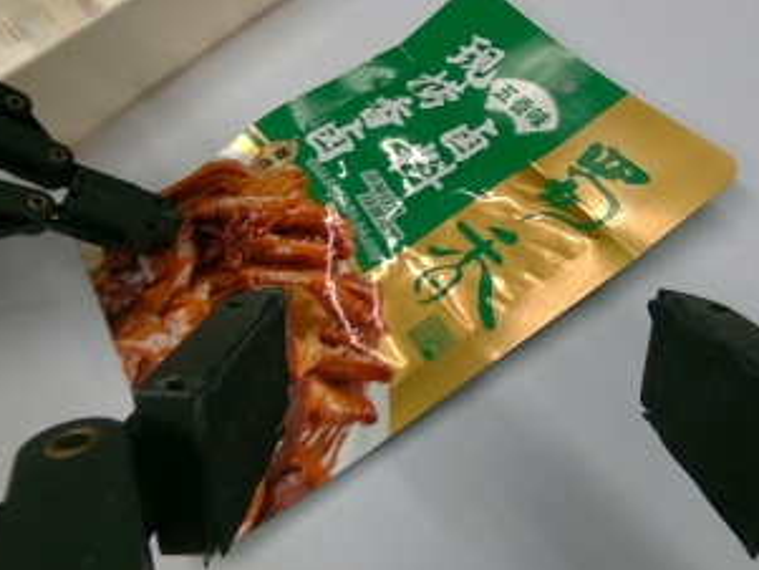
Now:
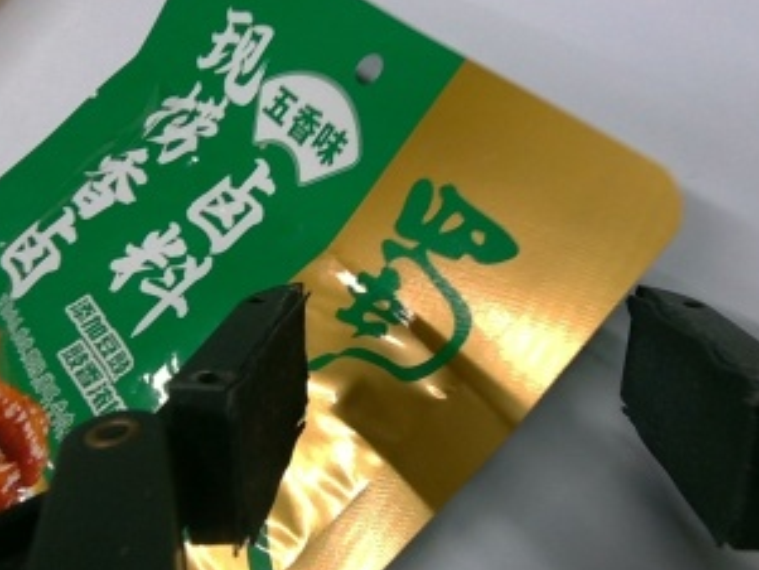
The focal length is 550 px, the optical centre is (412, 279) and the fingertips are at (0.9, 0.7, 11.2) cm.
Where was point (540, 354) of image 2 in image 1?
[653, 228]
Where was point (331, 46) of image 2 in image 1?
[543, 69]
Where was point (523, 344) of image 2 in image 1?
[645, 221]
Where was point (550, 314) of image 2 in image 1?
[663, 209]
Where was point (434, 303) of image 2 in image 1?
[597, 197]
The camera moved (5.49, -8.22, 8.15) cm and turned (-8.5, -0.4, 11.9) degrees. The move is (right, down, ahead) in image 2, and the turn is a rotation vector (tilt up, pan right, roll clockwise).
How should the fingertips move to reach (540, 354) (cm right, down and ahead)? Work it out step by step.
Match in image 1: (653, 228)
Lens distortion: small
With the camera's turn undone = (653, 228) rotated by (8.5, 0.4, -11.9) degrees = (641, 93)
Parallax in y = 93 - 354 = -261 px
Pixels from centre = 93 - 279 = -186 px
Depth = (focal length * move down - pixels from centre * move ahead) / parallax = (550 * (-8.22) - (-186) * 8.15) / (-261) = (-4521 - (-1515.9)) / (-261) = -3005.1 / (-261) = 11.5 cm
Right of the camera = (x - centre x) * depth / focal length = (540 - 412) * 11.5 / 550 = 2.7 cm
Down from the camera = (y - centre y) * depth / focal length = (354 - 279) * 11.5 / 550 = 1.6 cm
From the fingertips = (right, down, depth) - fingertips = (2.7, 1.6, 11.5) - (0.9, 0.7, 11.2) = (1.8, 0.9, 0.3) cm
If I closed now, would that point be between the fingertips? yes
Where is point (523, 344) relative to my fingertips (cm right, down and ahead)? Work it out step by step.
Match in image 1: (645, 221)
Lens distortion: small
With the camera's turn undone = (645, 221) rotated by (8.5, 0.4, -11.9) degrees = (631, 87)
Parallax in y = 87 - 344 = -257 px
Pixels from centre = 87 - 279 = -192 px
Depth = (focal length * move down - pixels from centre * move ahead) / parallax = (550 * (-8.22) - (-192) * 8.15) / (-257) = (-4521 - (-1564.8)) / (-257) = -2956.2 / (-257) = 11.5 cm
Right of the camera = (x - centre x) * depth / focal length = (523 - 412) * 11.5 / 550 = 2.3 cm
Down from the camera = (y - centre y) * depth / focal length = (344 - 279) * 11.5 / 550 = 1.4 cm
From the fingertips = (right, down, depth) - fingertips = (2.3, 1.4, 11.5) - (0.9, 0.7, 11.2) = (1.4, 0.7, 0.3) cm
If I closed now, would that point be between the fingertips? yes
